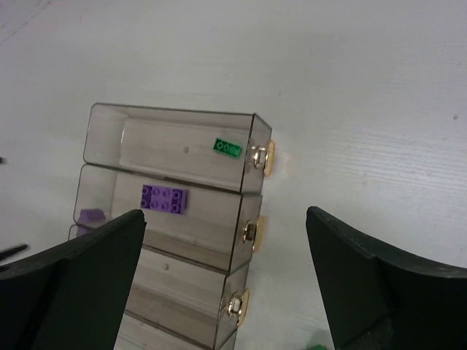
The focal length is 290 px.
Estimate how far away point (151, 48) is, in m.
0.413
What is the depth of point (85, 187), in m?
0.375
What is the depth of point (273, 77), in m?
0.340
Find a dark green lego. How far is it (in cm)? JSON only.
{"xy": [226, 148], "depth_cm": 34.4}
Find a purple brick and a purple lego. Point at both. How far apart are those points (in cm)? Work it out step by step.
Purple brick: pixel (93, 216), depth ≈ 39.4 cm
Purple lego: pixel (164, 199), depth ≈ 36.3 cm
Difference in the image plane ≈ 11.0 cm
Depth difference = 39.4 − 36.3 = 3.1 cm
Distance = √(difference in the image plane² + depth difference²) = √(11.0² + 3.1²) = 11.4 cm
